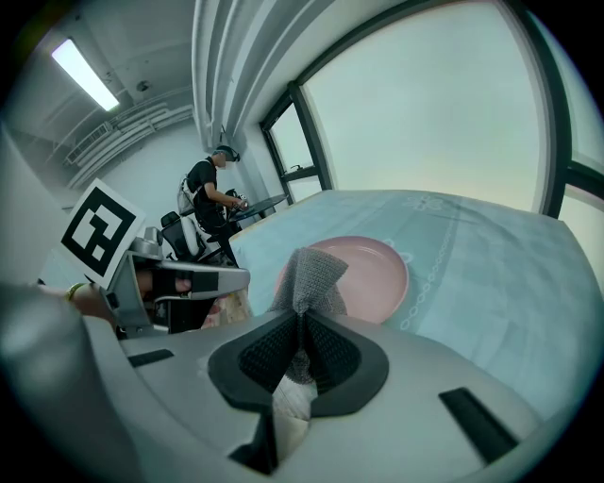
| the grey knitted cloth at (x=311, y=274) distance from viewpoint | 11.0 cm |
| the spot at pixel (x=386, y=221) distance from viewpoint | 41.5 cm |
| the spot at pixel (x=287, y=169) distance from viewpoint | 199.6 cm |
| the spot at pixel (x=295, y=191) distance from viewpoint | 208.9 cm |
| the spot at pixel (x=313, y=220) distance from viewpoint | 60.6 cm |
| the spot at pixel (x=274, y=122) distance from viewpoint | 152.8 cm |
